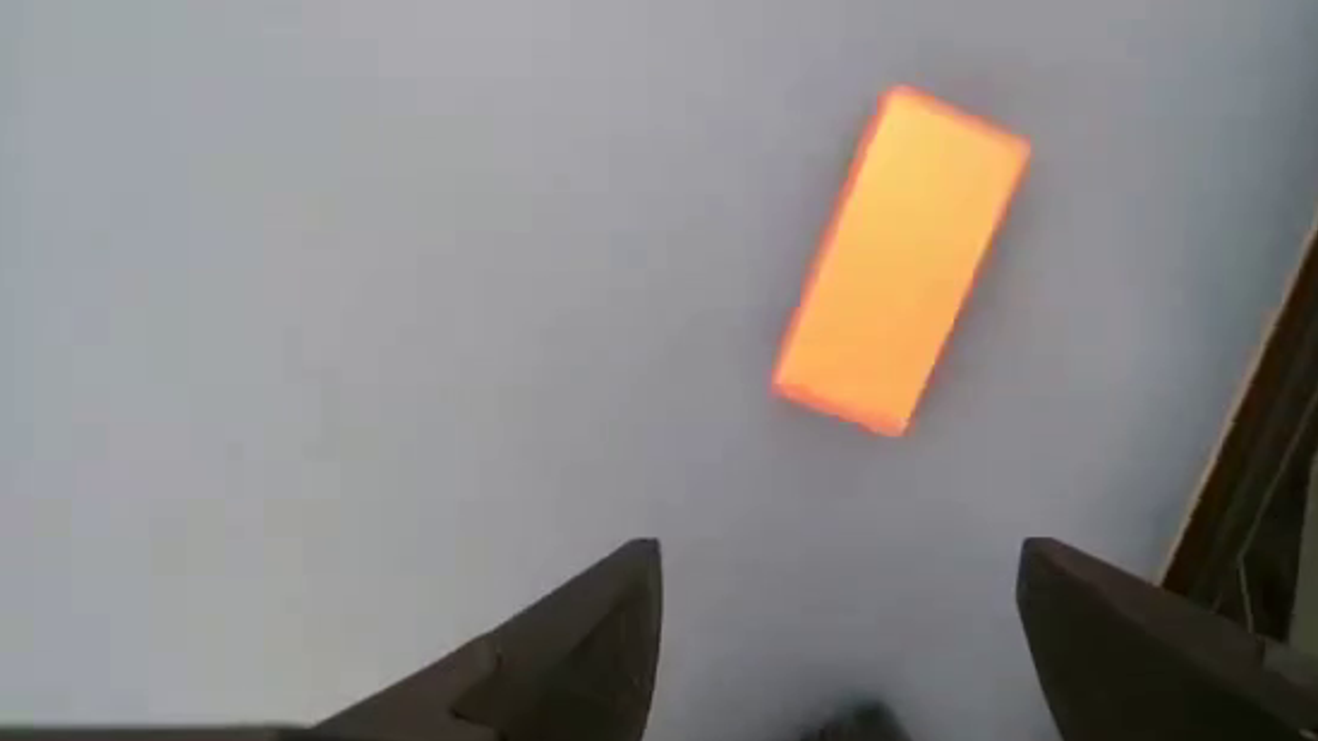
<question>To pick up the orange block, how wide is it across in cm? No need to be exact. Just the number.</question>
<answer>3</answer>
<question>Quick question, how long is the orange block in cm? No need to be exact. Just the number.</question>
<answer>6</answer>
